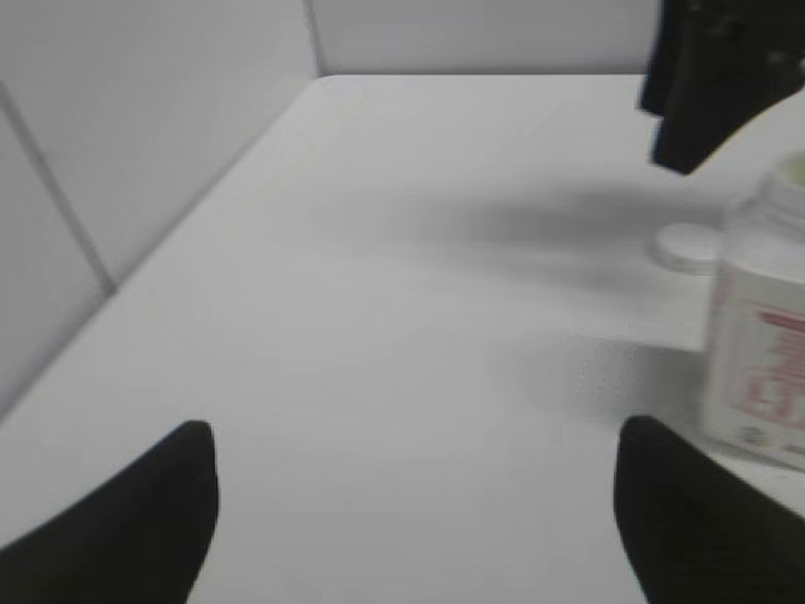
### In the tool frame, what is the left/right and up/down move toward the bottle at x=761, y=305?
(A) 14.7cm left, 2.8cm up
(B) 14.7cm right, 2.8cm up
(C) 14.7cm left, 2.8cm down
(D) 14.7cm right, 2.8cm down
(D)

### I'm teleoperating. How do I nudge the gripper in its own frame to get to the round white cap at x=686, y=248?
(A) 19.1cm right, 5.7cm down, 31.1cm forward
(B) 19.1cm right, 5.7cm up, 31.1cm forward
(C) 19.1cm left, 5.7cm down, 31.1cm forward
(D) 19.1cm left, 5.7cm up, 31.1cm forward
(A)

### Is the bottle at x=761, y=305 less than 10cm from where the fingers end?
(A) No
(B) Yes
(A)

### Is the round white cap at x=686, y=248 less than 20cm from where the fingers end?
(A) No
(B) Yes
(A)

